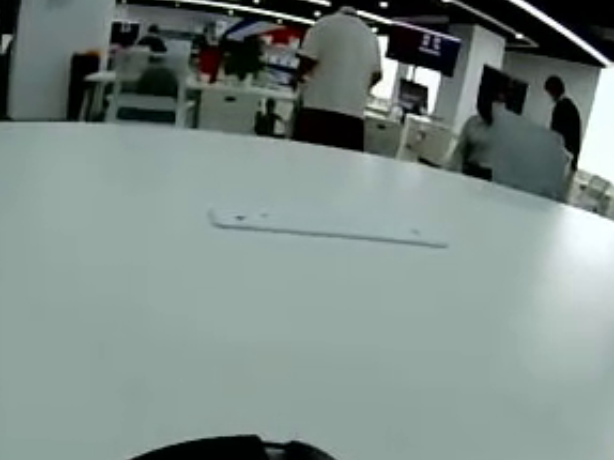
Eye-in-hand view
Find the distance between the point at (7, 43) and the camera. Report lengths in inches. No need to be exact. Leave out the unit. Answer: 168
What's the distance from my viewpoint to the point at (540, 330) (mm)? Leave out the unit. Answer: 373
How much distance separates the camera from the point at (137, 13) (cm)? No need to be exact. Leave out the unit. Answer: 511
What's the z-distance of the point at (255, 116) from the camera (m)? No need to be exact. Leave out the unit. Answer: 3.40
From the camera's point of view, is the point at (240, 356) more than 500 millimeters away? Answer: no
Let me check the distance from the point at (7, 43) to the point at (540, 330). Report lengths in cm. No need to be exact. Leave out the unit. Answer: 590
